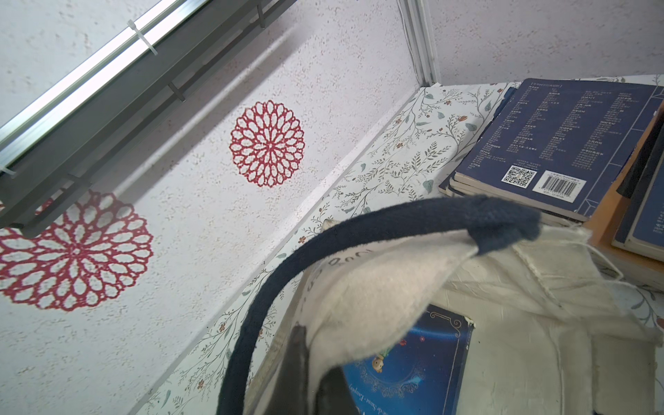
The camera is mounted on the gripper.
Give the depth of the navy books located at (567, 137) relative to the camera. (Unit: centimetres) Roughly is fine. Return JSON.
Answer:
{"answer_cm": 28}
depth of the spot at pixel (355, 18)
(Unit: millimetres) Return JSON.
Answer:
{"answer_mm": 483}
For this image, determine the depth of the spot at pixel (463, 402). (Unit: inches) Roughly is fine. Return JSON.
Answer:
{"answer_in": 9}
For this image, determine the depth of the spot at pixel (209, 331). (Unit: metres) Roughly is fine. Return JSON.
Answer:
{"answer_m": 0.51}
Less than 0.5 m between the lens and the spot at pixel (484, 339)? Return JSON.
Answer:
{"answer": true}
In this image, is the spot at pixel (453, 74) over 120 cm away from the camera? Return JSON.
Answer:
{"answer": false}
